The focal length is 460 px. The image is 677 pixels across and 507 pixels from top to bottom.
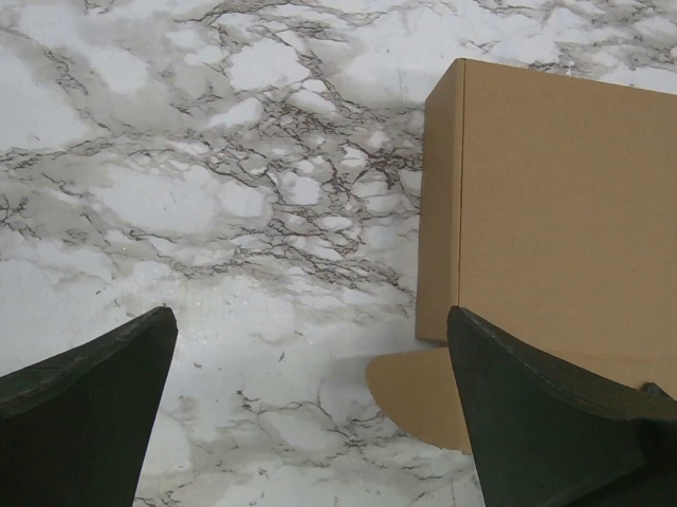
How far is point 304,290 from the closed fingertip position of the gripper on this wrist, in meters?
0.169

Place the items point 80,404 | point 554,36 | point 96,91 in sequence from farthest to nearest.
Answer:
1. point 554,36
2. point 96,91
3. point 80,404

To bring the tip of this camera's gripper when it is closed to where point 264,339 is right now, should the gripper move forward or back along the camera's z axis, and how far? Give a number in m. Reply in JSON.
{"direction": "forward", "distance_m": 0.159}

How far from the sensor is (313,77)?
0.342 m

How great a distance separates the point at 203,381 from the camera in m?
0.298

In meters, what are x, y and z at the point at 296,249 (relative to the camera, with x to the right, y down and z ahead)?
(-0.029, -0.003, 0.321)

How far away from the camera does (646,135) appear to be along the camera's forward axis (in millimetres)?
311

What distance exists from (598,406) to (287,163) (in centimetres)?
28.3

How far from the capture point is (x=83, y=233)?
0.977 feet

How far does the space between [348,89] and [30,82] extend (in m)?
0.220

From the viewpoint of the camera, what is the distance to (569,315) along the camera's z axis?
283 mm

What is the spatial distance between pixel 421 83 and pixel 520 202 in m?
0.131

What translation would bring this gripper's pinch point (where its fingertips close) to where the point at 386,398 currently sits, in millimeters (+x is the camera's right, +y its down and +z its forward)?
(39, 68, 130)

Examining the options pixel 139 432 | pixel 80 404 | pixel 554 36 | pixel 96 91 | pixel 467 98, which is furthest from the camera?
pixel 554 36

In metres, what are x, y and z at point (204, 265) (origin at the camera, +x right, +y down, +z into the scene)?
(-0.091, 0.008, 0.308)

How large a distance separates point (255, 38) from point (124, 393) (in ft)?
0.982

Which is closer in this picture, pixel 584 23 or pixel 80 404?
pixel 80 404

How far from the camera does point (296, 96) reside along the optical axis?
0.337 metres

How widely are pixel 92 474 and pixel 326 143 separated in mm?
276

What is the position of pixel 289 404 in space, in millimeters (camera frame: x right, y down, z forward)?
(-33, 101, 305)

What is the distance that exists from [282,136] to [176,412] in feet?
0.661

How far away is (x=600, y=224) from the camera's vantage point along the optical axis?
11.59 inches

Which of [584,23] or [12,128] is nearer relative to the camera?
[12,128]

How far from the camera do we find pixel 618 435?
0.062m

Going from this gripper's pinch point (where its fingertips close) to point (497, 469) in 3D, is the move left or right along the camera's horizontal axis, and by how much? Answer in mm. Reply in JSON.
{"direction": "right", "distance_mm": 47}

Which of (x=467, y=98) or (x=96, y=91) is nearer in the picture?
(x=467, y=98)

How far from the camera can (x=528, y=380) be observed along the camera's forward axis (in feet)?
0.293
